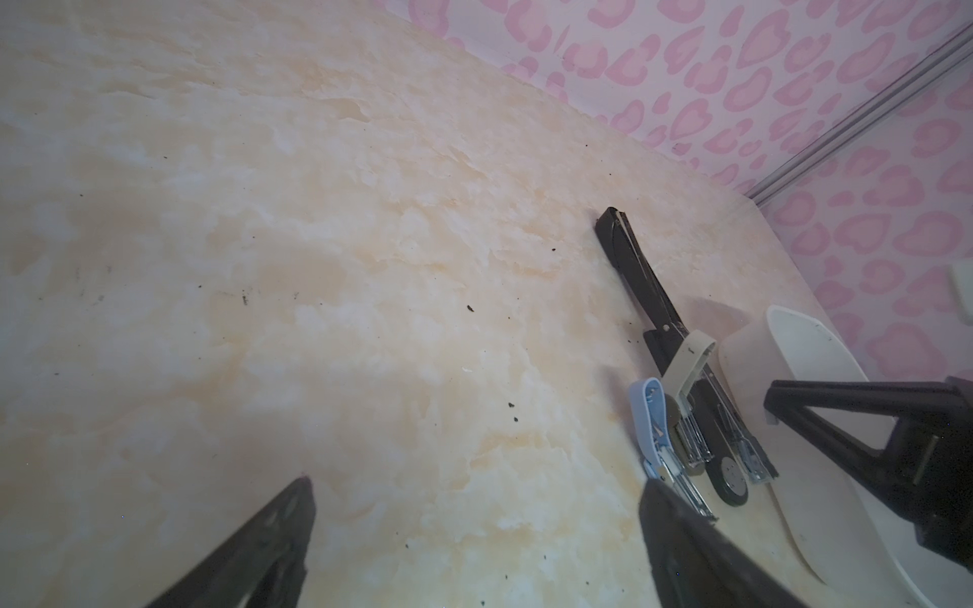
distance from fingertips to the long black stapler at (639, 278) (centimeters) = 32.5
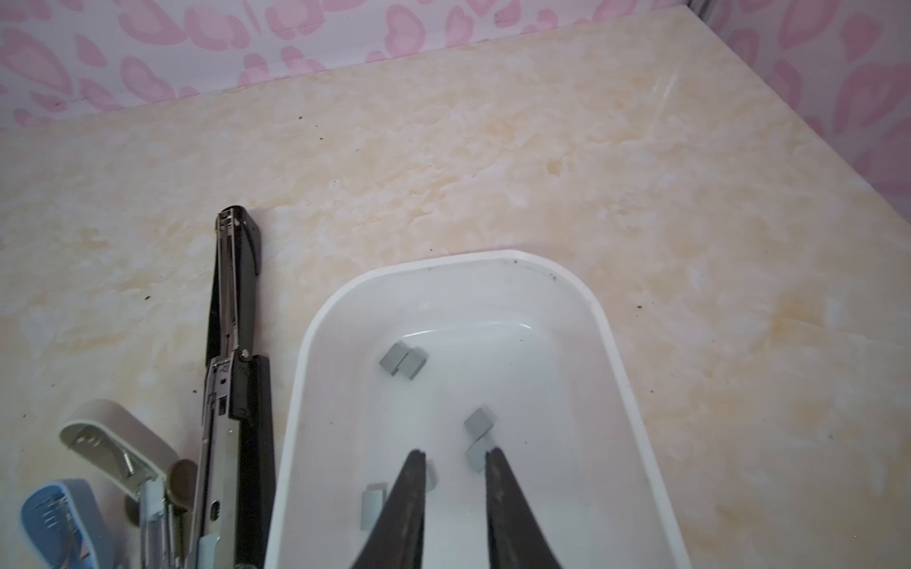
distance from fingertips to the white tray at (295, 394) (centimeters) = 10.5
